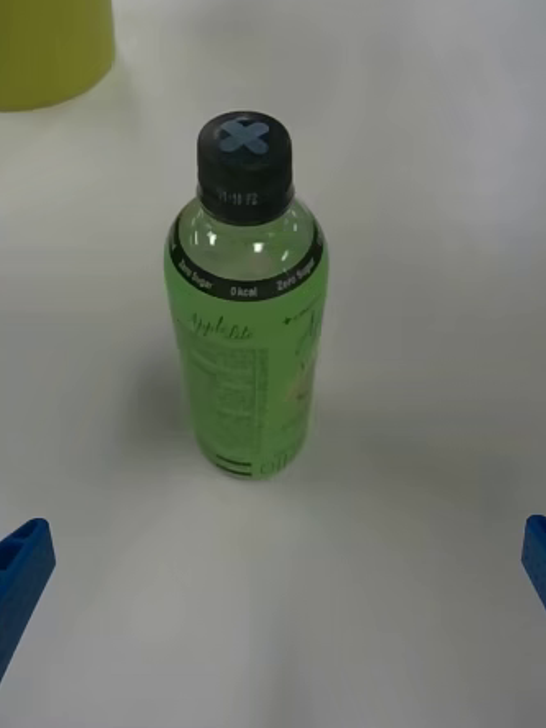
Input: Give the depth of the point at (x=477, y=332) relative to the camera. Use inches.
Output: Maybe 16.2 inches.
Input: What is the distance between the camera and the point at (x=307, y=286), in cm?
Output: The point at (x=307, y=286) sits about 23.1 centimetres away.
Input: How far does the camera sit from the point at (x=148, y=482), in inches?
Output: 14.0 inches.
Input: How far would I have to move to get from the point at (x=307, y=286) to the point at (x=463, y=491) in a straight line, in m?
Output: 0.184 metres
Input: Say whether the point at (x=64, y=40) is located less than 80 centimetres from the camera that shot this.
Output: yep
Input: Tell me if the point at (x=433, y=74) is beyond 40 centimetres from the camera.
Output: yep
